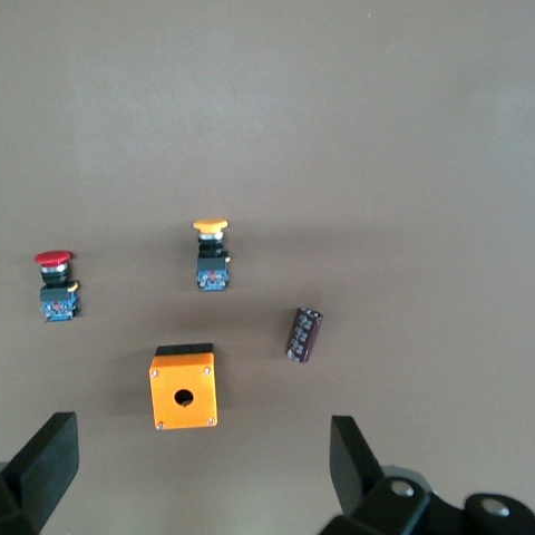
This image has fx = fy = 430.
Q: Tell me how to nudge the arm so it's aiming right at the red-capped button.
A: left: 19.5 cm, up: 3.4 cm
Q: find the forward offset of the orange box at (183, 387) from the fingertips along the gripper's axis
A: 31.3 cm
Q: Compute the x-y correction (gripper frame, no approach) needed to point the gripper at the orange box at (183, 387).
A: left: 4.7 cm, down: 11.1 cm
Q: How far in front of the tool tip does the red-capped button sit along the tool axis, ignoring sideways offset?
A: 32.2 cm
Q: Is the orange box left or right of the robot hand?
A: left
